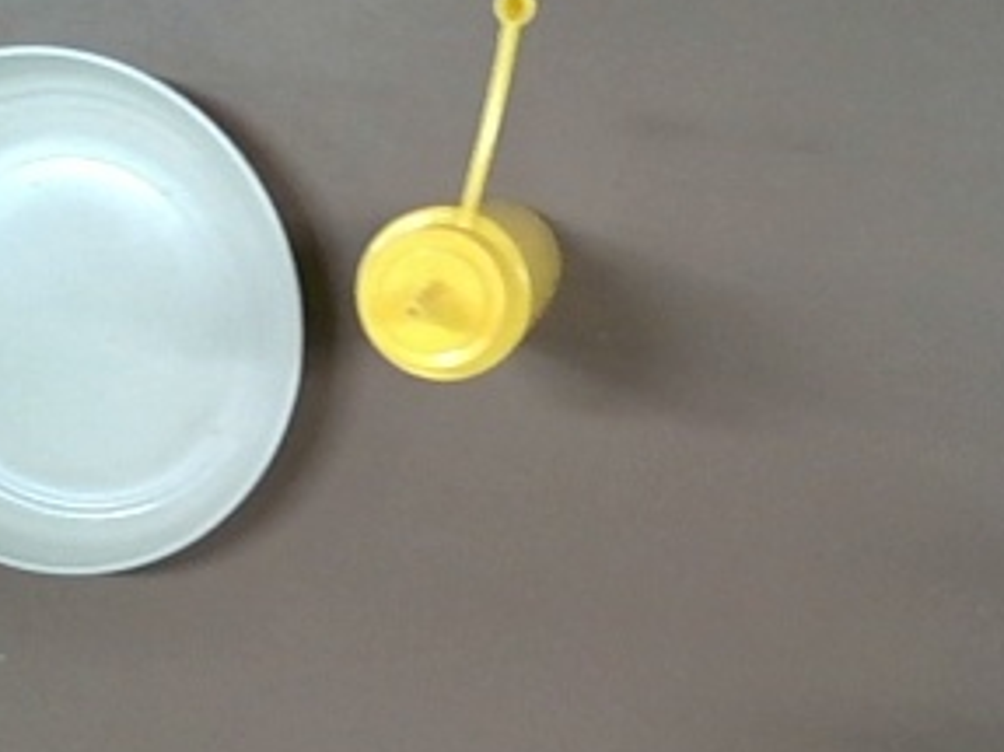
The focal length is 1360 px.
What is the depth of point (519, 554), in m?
0.53
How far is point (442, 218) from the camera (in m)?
0.36
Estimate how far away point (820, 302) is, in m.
0.49
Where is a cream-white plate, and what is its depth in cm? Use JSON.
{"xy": [54, 278], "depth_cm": 52.4}
